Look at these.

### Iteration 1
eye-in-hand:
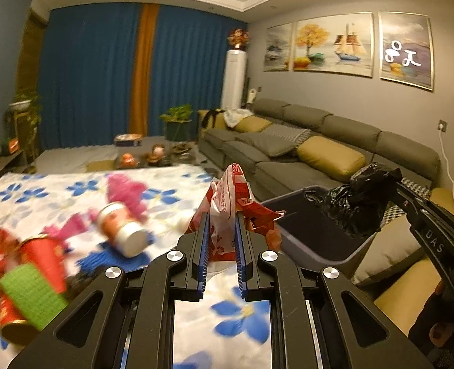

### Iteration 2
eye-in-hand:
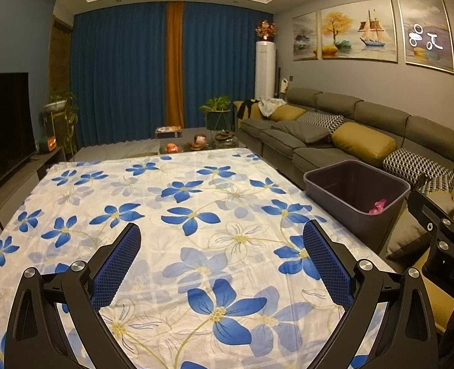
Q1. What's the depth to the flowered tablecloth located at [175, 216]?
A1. ~39 centimeters

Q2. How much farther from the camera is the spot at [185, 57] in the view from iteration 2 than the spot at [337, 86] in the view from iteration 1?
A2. 94 centimeters

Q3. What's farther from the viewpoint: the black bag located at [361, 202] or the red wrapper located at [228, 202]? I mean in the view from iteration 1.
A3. the black bag

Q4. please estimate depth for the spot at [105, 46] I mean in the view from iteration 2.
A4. ~217 centimeters

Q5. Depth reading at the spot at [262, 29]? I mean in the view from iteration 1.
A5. ~262 centimeters

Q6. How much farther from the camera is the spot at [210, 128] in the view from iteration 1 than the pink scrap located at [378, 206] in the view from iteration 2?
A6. 225 centimeters

